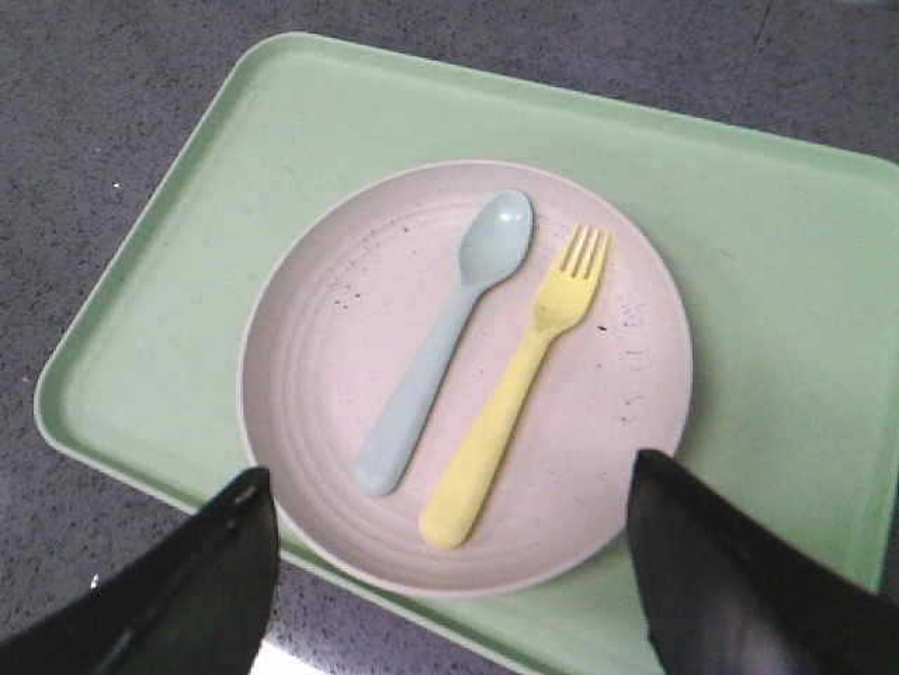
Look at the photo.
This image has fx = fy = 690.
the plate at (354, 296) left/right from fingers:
Left by 5 centimetres
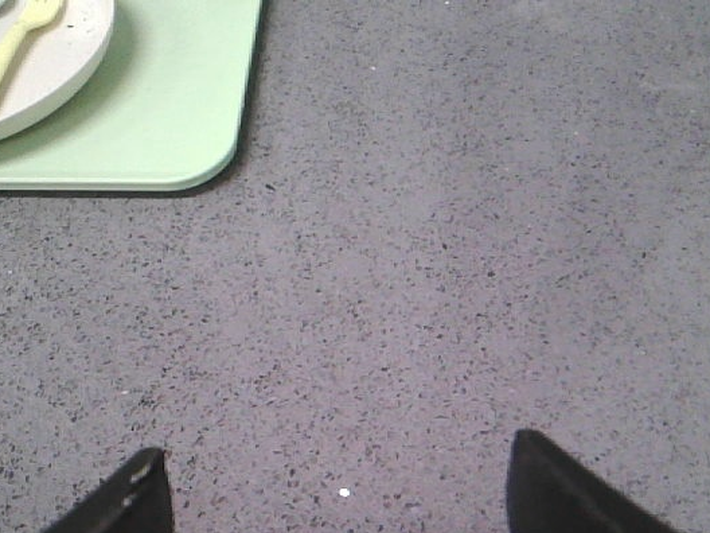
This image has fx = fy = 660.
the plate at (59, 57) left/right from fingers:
Left by 18 centimetres
